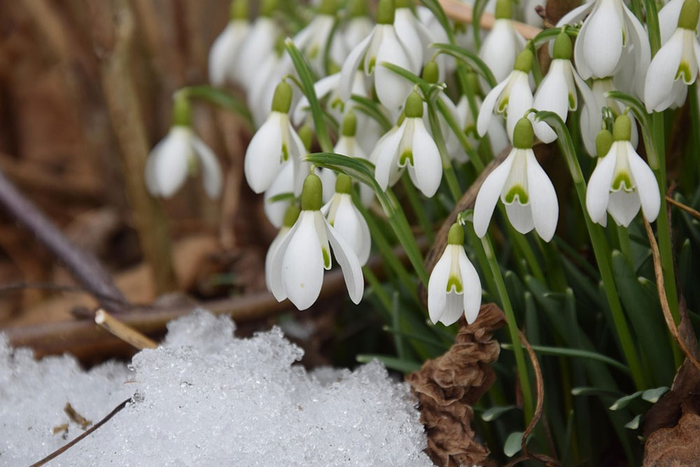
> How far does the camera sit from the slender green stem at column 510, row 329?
26.9 cm
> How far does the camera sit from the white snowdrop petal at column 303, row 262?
25.5 cm
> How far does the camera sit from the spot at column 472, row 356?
27.8 cm
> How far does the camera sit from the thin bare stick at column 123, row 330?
30.6 cm
